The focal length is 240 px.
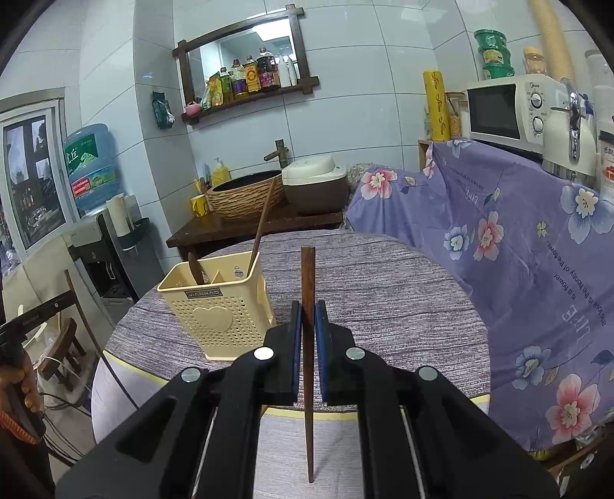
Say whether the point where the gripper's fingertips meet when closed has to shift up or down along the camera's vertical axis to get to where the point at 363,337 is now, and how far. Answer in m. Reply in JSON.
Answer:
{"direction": "down", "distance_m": 0.103}

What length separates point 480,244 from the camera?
2.002ft

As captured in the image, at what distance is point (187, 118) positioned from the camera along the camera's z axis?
1.058 metres

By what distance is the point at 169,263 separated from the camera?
1103 mm

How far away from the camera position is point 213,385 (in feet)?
0.206

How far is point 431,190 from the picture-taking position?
811 mm

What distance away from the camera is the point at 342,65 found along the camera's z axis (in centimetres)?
96.4

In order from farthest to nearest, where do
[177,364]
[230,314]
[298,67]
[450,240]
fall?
[298,67] > [450,240] > [177,364] > [230,314]

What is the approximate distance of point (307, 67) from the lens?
962mm

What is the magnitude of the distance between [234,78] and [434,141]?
105.8 cm

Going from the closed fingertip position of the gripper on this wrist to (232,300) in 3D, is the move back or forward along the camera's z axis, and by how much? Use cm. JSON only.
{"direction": "forward", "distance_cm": 14.5}

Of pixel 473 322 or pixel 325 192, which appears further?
pixel 325 192

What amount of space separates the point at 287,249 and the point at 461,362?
1.677ft

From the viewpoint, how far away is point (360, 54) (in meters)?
0.921

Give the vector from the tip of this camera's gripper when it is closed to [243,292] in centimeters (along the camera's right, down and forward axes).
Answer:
(-7.7, 1.6, 13.9)

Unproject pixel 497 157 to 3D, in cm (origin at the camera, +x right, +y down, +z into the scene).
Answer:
(59.0, -28.1, 51.2)

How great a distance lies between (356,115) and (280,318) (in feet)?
3.671

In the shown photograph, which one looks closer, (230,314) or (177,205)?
(230,314)

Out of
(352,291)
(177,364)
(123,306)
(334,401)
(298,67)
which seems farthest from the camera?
(298,67)

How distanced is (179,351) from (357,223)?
2.263 feet

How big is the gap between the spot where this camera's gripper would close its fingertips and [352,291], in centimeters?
33.2

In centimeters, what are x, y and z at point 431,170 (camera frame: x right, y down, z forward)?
(56.4, -35.0, 92.4)

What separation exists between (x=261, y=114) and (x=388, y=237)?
0.986m

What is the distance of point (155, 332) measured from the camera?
0.416 m

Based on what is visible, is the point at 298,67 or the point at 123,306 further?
the point at 298,67

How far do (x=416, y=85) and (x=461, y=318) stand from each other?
1254 millimetres

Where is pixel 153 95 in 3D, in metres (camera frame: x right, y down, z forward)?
(-0.771, -0.760, 0.803)
